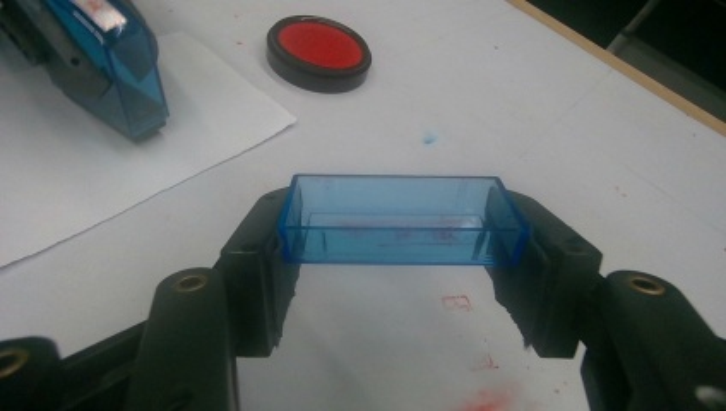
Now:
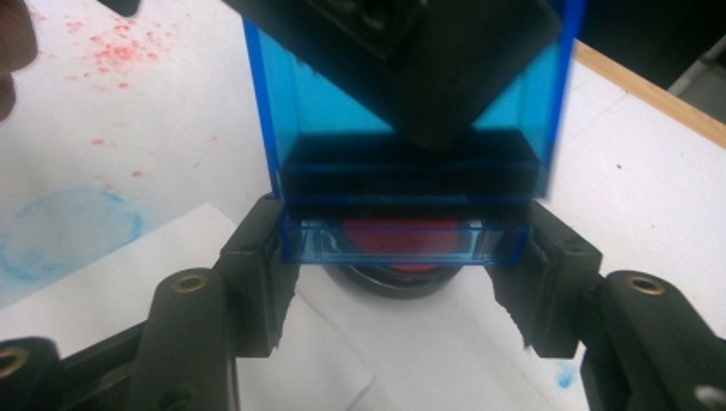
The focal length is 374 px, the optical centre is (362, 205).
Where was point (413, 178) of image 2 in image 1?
moved
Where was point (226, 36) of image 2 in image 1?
out of view
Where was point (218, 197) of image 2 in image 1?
[189, 29]
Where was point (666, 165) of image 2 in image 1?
[533, 51]
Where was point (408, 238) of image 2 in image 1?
moved
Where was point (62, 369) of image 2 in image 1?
on the gripper
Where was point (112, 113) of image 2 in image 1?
out of view
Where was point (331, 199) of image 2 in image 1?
moved
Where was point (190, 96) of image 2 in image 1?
out of view
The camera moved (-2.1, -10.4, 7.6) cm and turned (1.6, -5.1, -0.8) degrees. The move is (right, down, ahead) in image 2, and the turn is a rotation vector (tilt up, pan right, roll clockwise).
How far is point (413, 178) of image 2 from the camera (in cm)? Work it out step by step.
In image 1: it moved, so can't triangulate
Depth ≈ 7.3 cm
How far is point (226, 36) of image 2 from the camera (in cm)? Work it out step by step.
In image 1: out of view, so can't triangulate
Depth ≈ 25.5 cm
